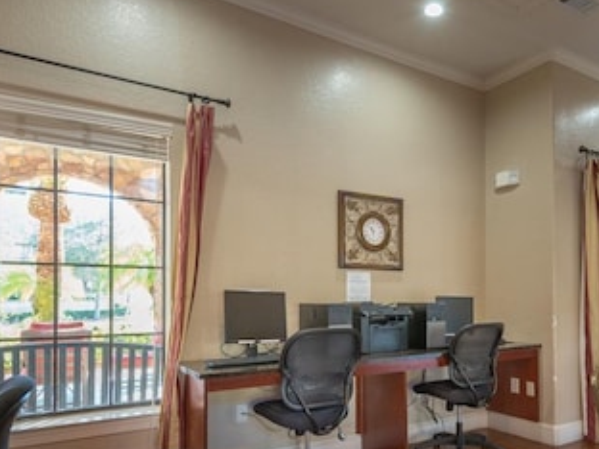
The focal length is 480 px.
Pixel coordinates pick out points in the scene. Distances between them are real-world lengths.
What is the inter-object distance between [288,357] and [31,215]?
164 cm

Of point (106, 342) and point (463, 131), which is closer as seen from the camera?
point (106, 342)

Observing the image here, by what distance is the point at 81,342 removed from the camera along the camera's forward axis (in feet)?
10.0

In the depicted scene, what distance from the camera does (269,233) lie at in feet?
11.1

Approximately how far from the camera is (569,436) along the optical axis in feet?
11.1

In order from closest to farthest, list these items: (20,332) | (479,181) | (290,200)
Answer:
(20,332) → (290,200) → (479,181)

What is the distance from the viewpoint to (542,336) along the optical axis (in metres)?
3.55

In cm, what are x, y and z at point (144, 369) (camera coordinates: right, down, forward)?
(-92, 92, 314)

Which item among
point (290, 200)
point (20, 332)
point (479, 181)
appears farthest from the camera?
point (479, 181)

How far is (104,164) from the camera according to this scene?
322 centimetres

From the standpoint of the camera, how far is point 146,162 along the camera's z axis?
10.7ft

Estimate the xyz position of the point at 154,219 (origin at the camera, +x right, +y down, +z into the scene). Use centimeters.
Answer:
(-84, 0, 321)

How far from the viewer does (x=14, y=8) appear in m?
3.01

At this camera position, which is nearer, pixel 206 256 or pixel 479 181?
pixel 206 256

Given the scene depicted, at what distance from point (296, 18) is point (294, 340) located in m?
2.33

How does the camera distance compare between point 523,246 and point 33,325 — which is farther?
point 523,246

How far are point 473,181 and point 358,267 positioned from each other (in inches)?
58.6

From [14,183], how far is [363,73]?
241 centimetres

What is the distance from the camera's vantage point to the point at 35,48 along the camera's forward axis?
3.01m

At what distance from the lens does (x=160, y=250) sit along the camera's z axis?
10.4ft

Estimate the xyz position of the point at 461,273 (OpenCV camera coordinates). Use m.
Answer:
(1.45, 0.43, 4.05)

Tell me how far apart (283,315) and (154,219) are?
3.21 ft

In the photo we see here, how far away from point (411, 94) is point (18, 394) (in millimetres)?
3378
